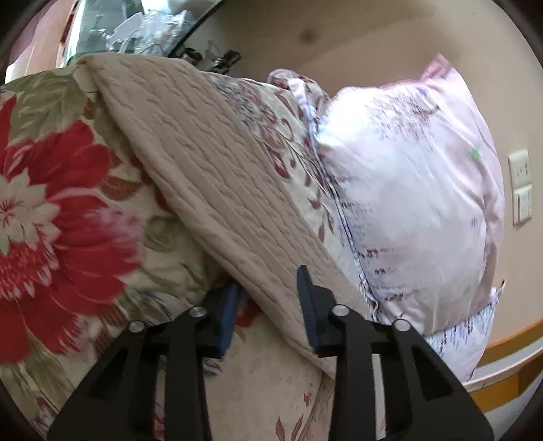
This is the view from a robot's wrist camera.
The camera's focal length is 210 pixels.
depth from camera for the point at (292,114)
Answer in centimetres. 26.2 cm
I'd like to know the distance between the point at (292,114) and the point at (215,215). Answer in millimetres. 220 mm
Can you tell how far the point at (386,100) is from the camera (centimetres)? 24.1 cm
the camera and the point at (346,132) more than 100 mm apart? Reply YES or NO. YES
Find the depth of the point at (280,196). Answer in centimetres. 16.4 cm
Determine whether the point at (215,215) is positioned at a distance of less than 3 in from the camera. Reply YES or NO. NO
